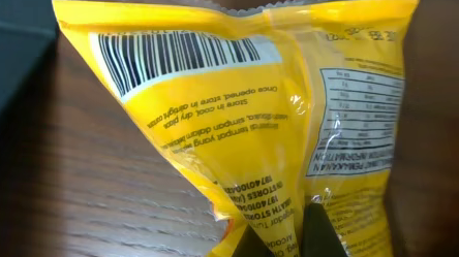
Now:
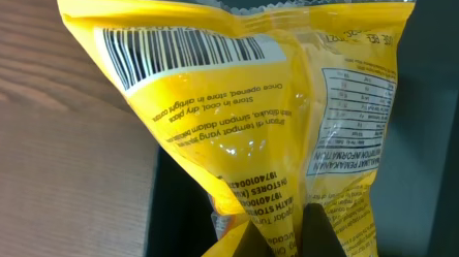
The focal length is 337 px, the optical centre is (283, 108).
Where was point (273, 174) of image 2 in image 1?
moved
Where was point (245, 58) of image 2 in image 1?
moved
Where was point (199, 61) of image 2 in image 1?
moved
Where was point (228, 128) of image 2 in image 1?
moved
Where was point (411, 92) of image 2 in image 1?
out of view
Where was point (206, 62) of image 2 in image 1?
moved
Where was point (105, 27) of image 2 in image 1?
moved
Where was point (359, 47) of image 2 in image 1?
moved
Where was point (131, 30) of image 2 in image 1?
moved
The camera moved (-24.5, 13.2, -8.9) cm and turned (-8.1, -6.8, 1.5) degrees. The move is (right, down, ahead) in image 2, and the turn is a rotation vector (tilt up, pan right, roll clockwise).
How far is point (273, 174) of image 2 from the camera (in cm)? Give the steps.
In image 1: it moved, so can't triangulate
Depth ≈ 8.4 cm
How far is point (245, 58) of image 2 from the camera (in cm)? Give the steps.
In image 1: it moved, so can't triangulate
Depth ≈ 8.8 cm
